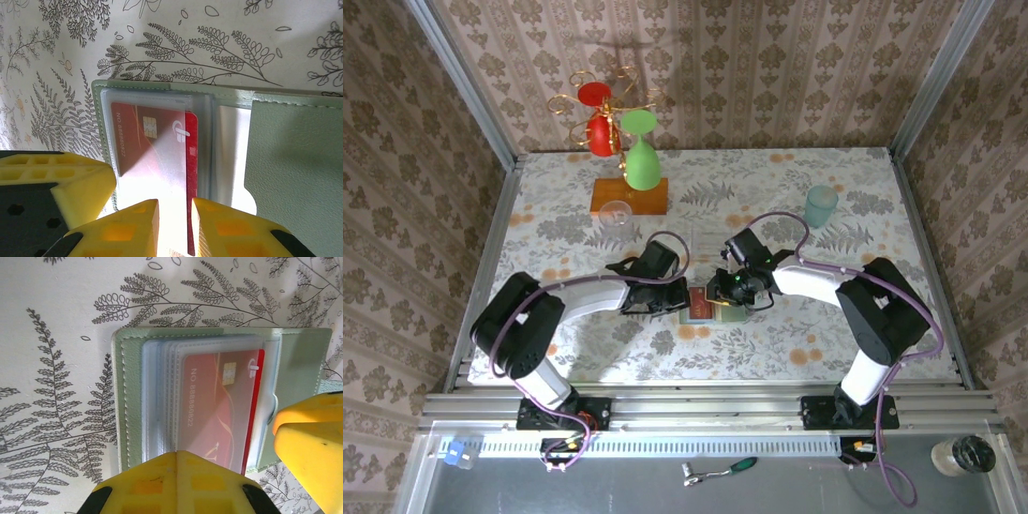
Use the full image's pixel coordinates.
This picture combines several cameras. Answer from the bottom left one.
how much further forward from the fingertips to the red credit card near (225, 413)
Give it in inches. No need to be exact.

The red credit card near (225, 413): 1 inch.

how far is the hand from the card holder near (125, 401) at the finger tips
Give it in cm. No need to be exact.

Around 4 centimetres to the card holder near (125, 401).

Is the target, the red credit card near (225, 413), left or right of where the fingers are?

Should be right.

